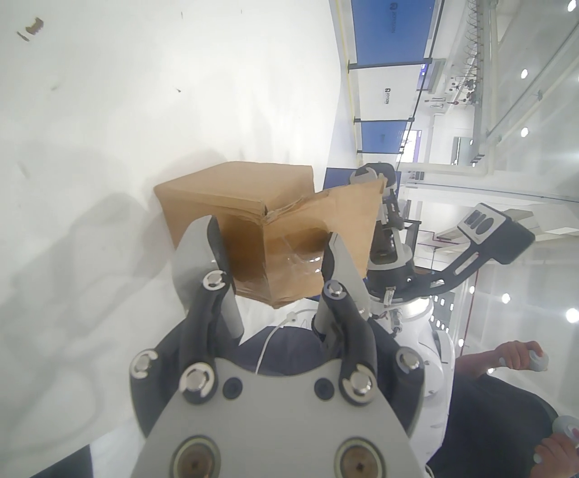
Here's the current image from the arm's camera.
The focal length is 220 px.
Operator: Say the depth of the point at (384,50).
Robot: Estimated at 9 feet.
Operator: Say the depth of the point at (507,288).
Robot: Estimated at 16 feet.
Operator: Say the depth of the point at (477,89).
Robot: Estimated at 14 feet.
